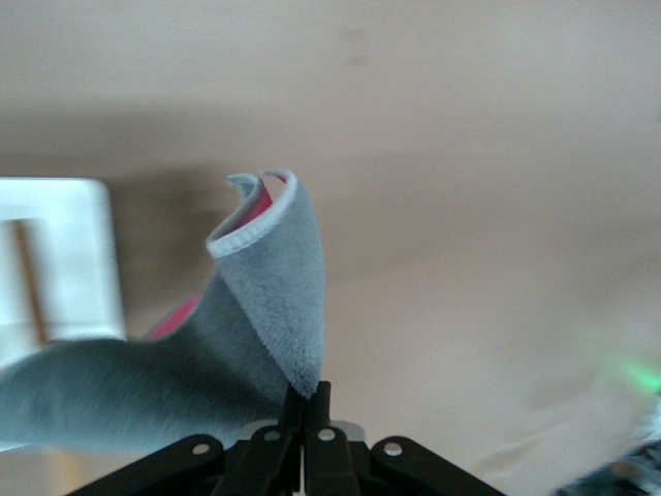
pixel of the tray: 62,249
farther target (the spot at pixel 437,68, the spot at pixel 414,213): spot at pixel 414,213
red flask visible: No.
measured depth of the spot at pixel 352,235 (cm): 41.1
